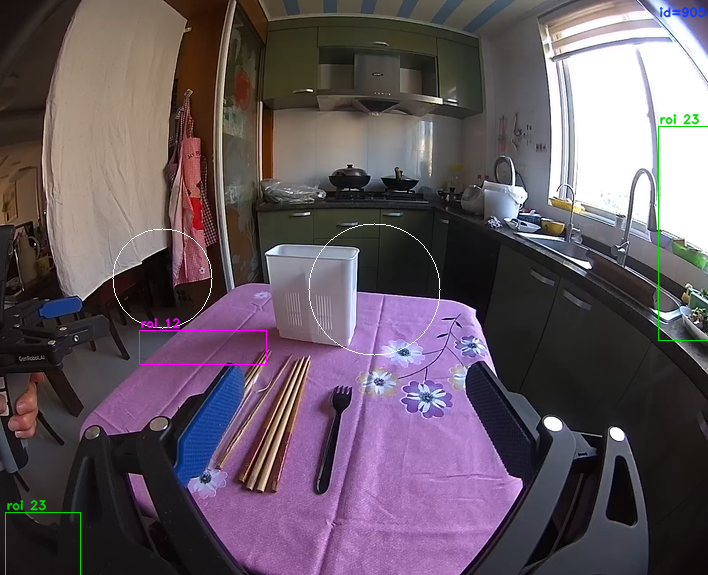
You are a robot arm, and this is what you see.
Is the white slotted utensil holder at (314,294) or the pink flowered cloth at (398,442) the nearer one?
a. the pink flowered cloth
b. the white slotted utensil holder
a
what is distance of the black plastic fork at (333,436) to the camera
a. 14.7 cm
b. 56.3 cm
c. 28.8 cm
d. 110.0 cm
c
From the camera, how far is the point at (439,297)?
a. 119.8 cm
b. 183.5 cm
b
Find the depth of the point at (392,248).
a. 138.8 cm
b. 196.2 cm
b
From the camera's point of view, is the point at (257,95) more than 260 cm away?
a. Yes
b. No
b
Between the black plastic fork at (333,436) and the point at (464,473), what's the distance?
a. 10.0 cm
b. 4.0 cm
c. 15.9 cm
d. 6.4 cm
c
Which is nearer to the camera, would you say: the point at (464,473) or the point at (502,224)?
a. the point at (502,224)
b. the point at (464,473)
b
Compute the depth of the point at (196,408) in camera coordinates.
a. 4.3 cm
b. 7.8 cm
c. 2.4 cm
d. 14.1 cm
b
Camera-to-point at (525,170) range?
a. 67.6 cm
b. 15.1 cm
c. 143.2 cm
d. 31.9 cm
c
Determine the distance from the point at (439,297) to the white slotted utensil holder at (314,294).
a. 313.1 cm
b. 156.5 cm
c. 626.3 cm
b
